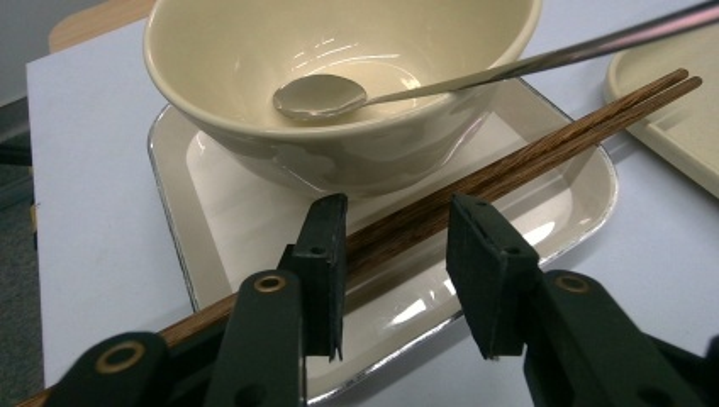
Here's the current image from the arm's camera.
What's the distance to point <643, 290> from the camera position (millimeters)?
~122 millimeters.
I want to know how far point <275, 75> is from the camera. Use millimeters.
~166 millimeters.
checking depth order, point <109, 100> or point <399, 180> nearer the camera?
Point <399, 180>.
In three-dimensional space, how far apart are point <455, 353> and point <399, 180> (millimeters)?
~59 millimeters.
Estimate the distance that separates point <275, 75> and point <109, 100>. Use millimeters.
~112 millimeters.
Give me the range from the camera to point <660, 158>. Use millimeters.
~147 millimeters.
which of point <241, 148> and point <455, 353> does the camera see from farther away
Point <455, 353>.
